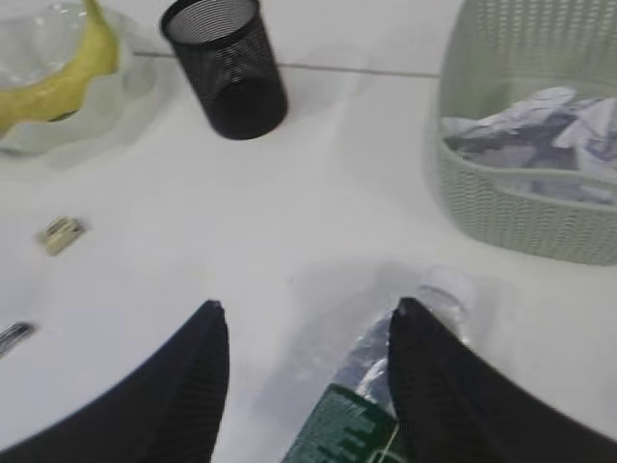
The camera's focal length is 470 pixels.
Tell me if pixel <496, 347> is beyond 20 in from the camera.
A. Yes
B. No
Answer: B
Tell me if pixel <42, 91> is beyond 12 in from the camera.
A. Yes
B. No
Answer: A
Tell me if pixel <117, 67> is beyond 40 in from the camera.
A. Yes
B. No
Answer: B
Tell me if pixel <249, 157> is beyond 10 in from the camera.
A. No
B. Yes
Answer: B
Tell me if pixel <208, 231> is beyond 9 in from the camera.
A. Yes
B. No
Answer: A
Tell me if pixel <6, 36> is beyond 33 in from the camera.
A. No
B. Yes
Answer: A
